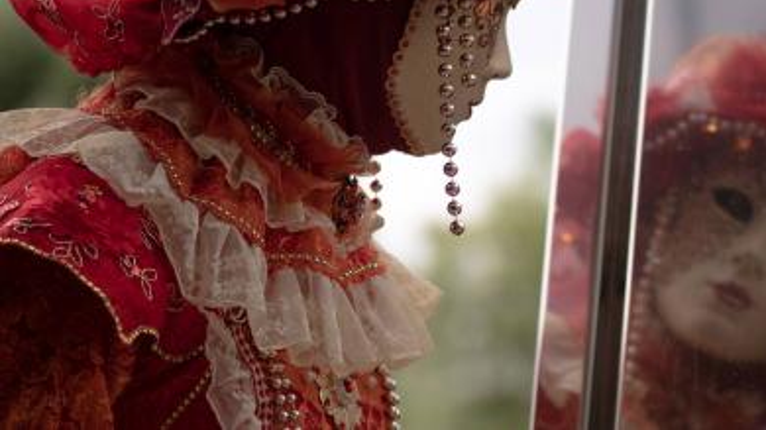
Going straight from the beaded chin strap at pixel (468,38) to the ruffled lace collar at pixel (254,128) covers 0.20 m.
